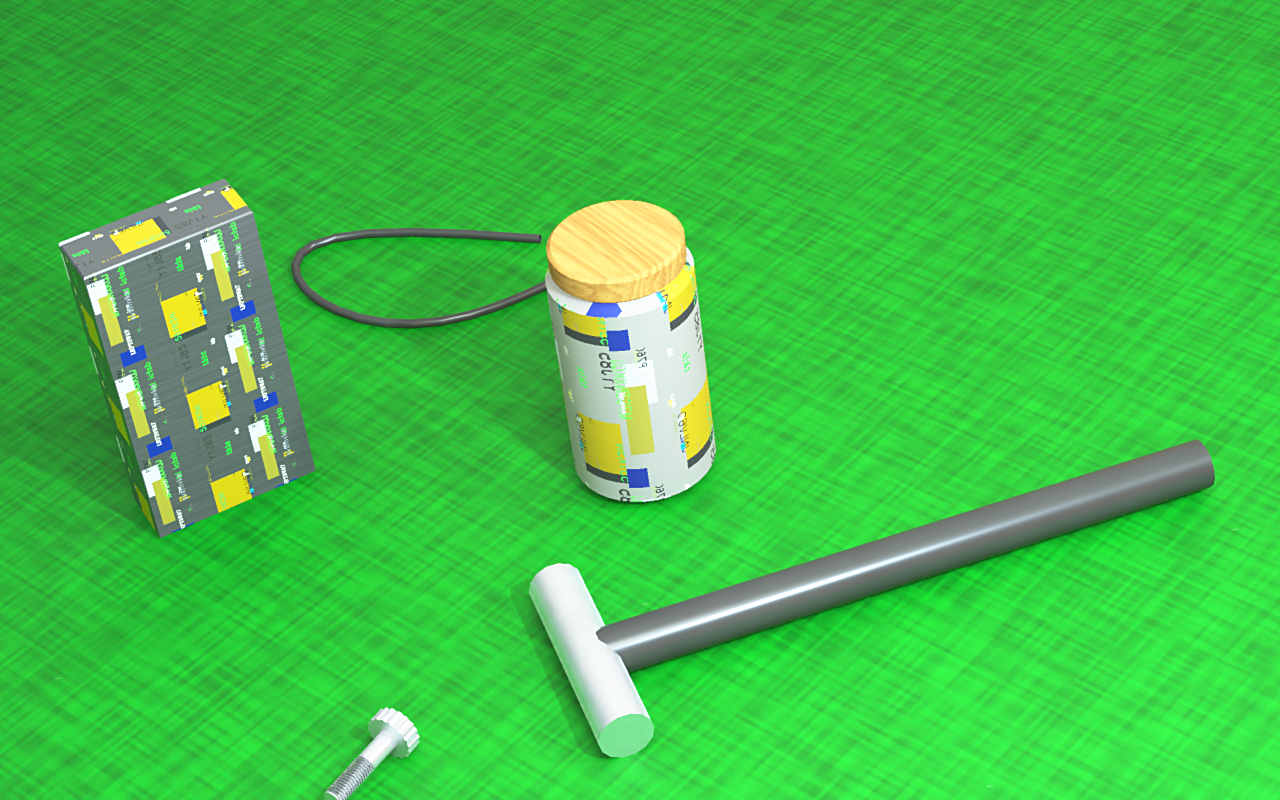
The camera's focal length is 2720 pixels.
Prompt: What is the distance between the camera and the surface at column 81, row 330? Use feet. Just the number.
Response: 5.1

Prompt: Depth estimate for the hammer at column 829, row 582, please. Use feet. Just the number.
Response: 4.3

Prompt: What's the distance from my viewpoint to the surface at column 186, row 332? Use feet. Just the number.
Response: 4.4

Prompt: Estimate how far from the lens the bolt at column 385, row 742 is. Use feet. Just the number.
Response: 4.1

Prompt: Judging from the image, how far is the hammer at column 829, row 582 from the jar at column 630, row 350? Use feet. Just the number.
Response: 0.5

